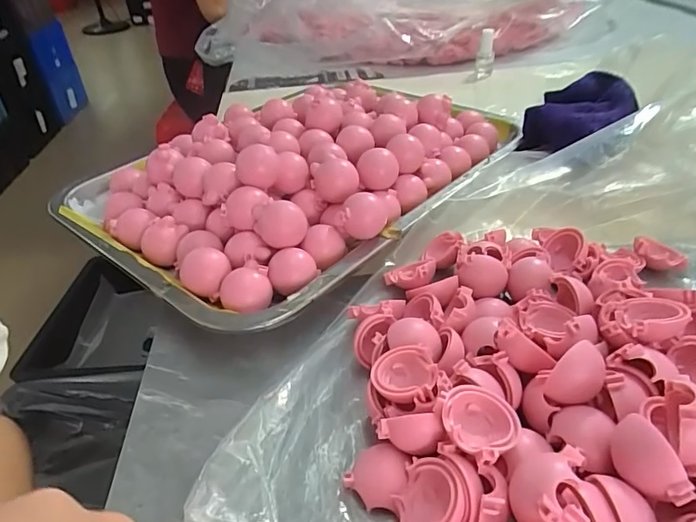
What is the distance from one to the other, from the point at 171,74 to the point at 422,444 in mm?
1223

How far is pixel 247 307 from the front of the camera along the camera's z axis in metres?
0.27

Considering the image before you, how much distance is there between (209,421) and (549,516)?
6.06 inches

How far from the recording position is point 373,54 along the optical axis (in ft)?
2.15

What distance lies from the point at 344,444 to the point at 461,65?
61.3 cm

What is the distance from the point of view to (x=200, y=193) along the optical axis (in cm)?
34.1

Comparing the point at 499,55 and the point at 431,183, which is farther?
the point at 499,55

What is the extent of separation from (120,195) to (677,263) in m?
0.38

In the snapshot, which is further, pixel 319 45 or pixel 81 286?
pixel 81 286

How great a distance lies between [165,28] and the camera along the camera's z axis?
1.12 meters

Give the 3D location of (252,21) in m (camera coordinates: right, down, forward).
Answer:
(-0.143, -0.359, 0.727)

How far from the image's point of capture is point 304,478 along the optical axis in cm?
20.9

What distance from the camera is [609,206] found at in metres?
0.33

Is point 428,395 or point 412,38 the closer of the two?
point 428,395

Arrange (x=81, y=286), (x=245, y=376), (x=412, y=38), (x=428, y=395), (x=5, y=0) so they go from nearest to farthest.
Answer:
(x=428, y=395) < (x=245, y=376) < (x=412, y=38) < (x=81, y=286) < (x=5, y=0)

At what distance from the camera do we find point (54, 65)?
2.19m

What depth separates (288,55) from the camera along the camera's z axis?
0.71 metres

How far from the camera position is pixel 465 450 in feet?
0.60

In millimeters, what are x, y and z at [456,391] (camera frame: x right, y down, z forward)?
(44, 53, 196)

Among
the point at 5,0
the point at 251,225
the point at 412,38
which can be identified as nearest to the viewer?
the point at 251,225

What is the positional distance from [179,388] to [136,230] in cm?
12.5

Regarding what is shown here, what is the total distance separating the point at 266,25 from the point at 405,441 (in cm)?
67.8

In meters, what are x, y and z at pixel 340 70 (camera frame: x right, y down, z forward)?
(-0.010, -0.265, 0.674)
